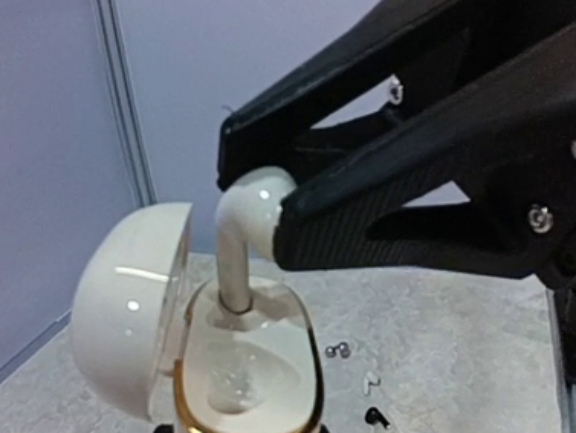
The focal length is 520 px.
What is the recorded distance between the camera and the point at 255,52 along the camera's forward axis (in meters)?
0.818

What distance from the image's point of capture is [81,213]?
0.854 metres

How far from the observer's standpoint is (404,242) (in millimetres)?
99

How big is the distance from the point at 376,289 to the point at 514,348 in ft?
0.766

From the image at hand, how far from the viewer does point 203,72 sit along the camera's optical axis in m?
0.862

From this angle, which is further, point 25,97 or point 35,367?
point 25,97

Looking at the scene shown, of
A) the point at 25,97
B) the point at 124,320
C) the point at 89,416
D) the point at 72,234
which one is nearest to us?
the point at 124,320

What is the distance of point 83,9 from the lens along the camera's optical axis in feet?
2.683

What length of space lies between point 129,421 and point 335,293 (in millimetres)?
356

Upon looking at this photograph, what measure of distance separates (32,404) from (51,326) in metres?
0.196

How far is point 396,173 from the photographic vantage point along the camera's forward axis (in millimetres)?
83

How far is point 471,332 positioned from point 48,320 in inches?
25.29

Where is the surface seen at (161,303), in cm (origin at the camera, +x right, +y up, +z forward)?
(-1.7, -1.2, 7.0)

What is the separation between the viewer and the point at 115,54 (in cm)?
88.8

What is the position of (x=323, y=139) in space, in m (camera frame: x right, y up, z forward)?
(0.008, 0.017, 0.112)

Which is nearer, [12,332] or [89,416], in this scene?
[89,416]

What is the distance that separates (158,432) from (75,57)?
85.7 centimetres

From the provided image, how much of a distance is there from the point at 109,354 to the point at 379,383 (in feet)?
1.873

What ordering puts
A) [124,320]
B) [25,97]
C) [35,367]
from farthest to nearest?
[25,97]
[35,367]
[124,320]

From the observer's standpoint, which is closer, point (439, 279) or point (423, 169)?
point (423, 169)

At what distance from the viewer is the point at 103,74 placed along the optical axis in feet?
2.899

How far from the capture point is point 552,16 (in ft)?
0.327

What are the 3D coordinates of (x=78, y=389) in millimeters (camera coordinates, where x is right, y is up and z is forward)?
(-269, -231, 621)
